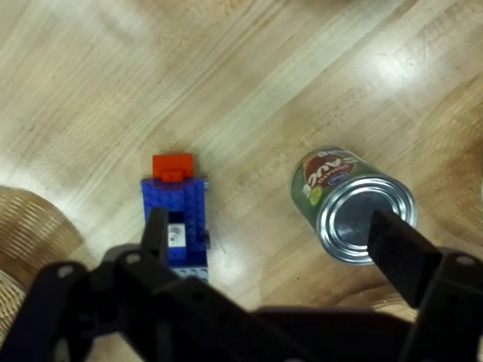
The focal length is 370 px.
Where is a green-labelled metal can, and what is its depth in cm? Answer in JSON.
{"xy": [341, 189], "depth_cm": 23.9}
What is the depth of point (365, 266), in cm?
35.1
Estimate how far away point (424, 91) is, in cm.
29.4
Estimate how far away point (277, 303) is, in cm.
36.1
